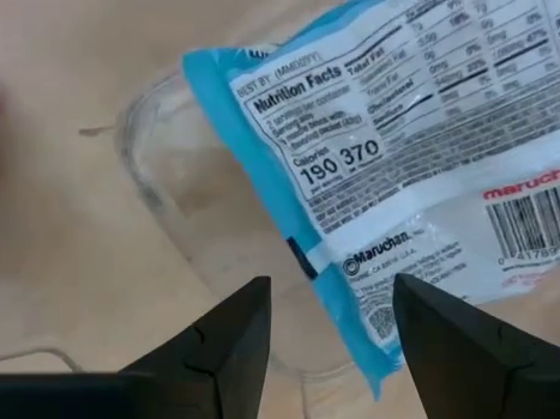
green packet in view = nope
